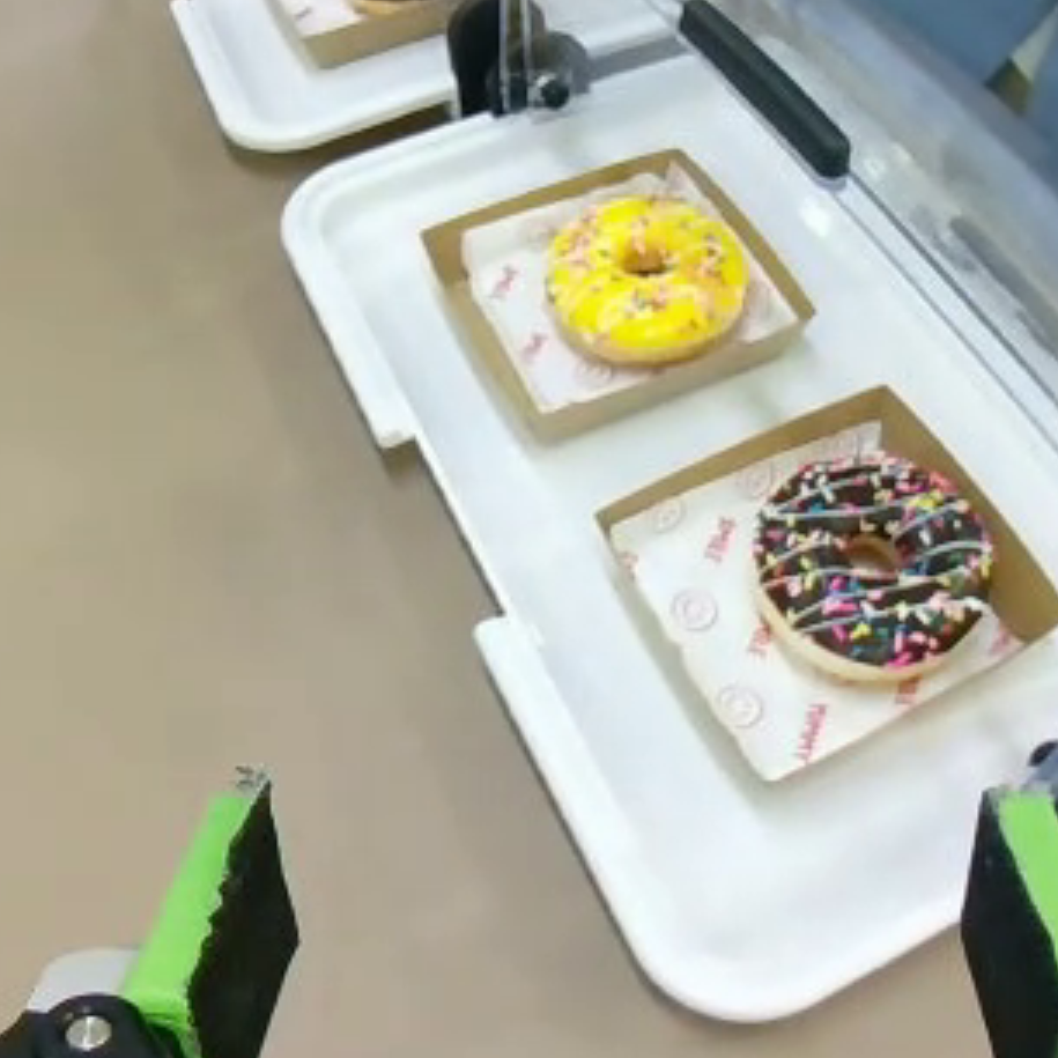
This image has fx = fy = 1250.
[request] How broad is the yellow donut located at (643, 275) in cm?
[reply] 8.8cm
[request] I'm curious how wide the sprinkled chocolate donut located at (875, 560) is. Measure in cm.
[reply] 9.1cm
